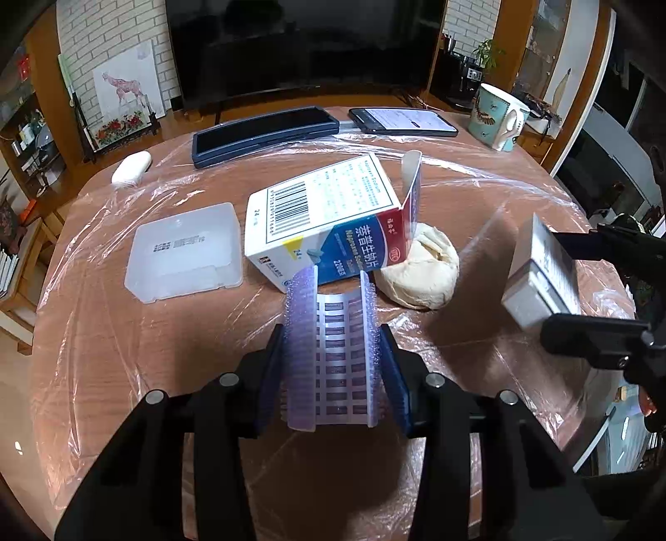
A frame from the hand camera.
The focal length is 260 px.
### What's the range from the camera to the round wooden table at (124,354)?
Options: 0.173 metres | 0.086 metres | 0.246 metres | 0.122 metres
0.122 metres

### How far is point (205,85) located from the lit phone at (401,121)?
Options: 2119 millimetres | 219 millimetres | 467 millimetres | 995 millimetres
995 millimetres

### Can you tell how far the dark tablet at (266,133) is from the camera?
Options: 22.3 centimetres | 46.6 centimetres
22.3 centimetres

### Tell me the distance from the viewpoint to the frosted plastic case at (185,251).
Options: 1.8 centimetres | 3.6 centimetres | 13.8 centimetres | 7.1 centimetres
13.8 centimetres

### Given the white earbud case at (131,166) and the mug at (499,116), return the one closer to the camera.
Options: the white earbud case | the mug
the white earbud case

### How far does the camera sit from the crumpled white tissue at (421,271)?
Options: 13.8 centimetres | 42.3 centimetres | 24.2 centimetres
13.8 centimetres

